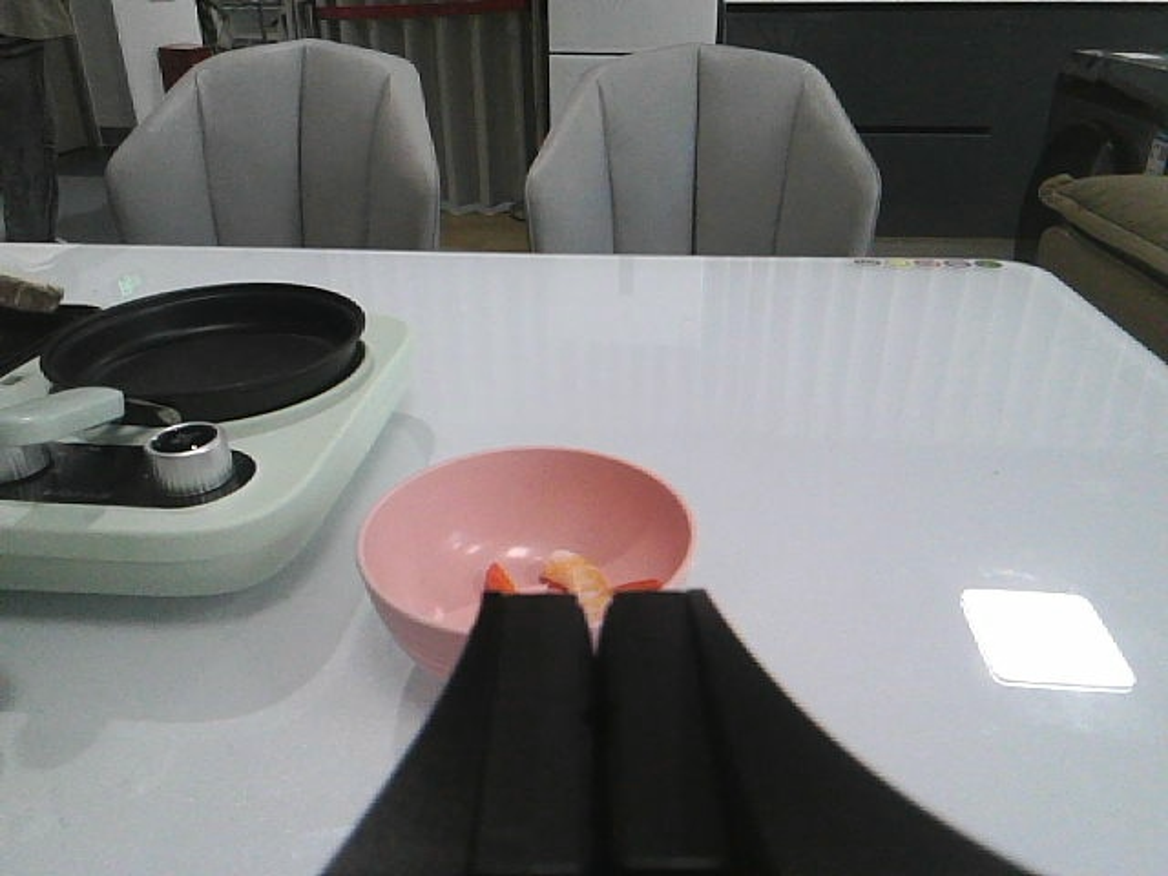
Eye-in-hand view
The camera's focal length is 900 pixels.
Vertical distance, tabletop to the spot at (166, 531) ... 0.06 m.
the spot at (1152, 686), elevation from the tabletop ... 0.00 m.
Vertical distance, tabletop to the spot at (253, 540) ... 0.05 m.
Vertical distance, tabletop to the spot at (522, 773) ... 0.19 m.
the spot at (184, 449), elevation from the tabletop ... 0.08 m.
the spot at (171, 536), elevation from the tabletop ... 0.06 m.
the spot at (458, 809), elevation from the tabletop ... 0.19 m.
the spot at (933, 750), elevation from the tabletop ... 0.00 m.
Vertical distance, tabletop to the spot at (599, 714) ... 0.18 m.
